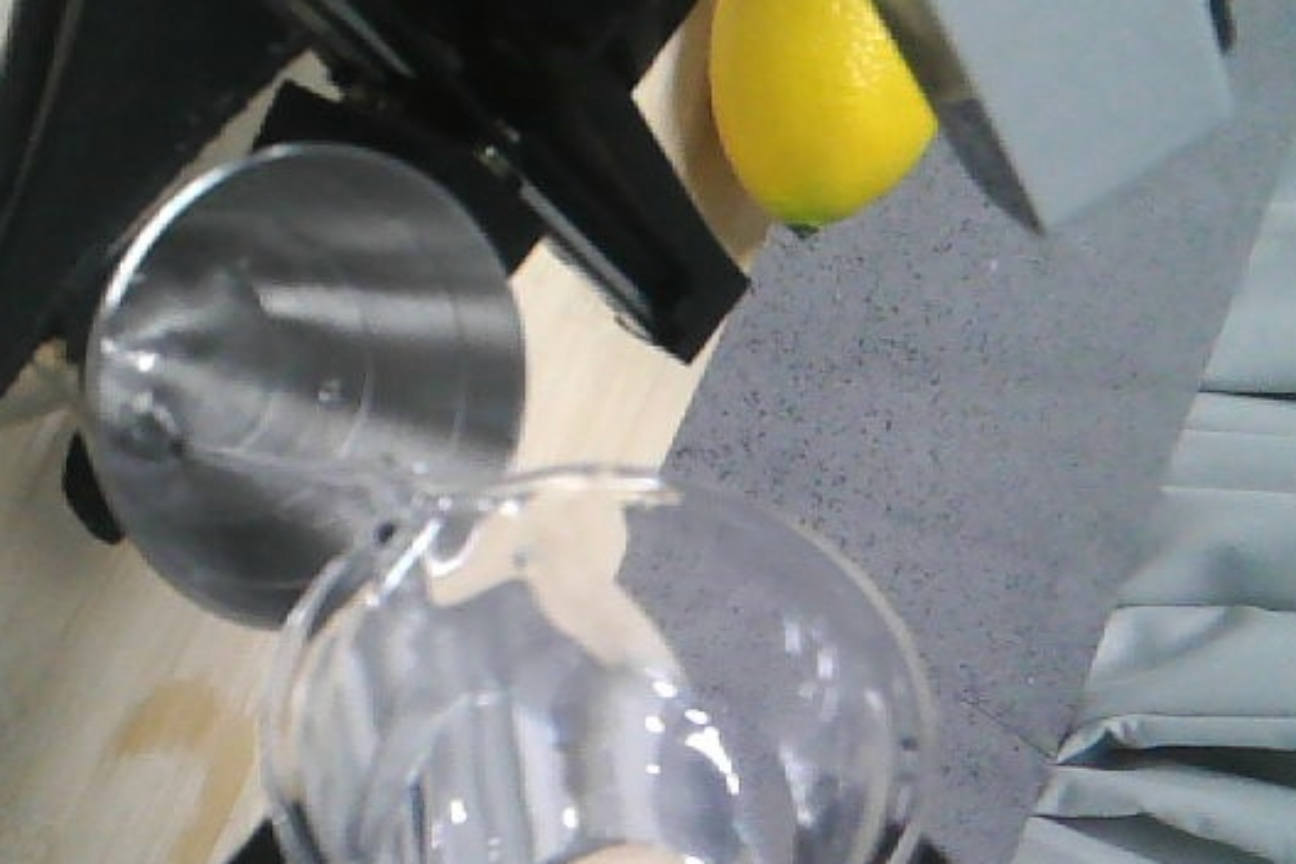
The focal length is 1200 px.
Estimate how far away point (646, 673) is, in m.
0.124
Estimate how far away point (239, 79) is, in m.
0.133
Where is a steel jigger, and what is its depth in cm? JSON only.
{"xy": [305, 371], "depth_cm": 13.6}
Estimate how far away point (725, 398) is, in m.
0.396
